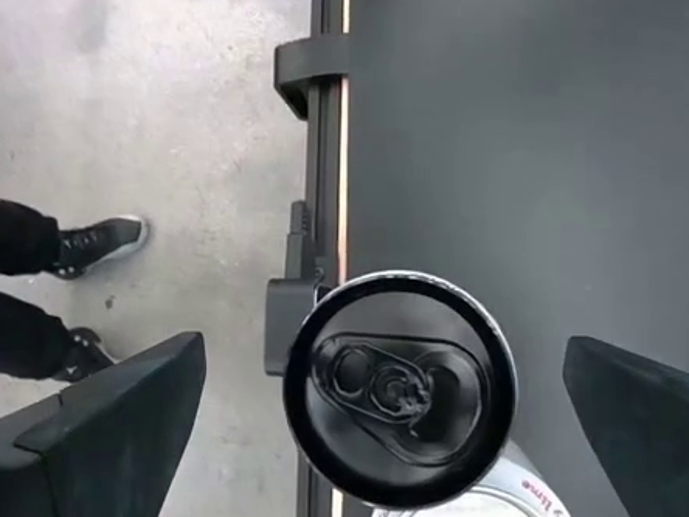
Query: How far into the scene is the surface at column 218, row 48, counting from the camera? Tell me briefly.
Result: 4.3 feet.
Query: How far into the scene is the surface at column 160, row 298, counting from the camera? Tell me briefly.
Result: 4.1 feet.
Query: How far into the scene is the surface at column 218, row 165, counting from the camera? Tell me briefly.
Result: 4.2 feet.
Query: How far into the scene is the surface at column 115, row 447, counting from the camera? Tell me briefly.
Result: 0.2 feet.
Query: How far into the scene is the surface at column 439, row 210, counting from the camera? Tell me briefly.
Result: 0.9 feet.
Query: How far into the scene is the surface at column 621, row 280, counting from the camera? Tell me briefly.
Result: 0.9 feet.
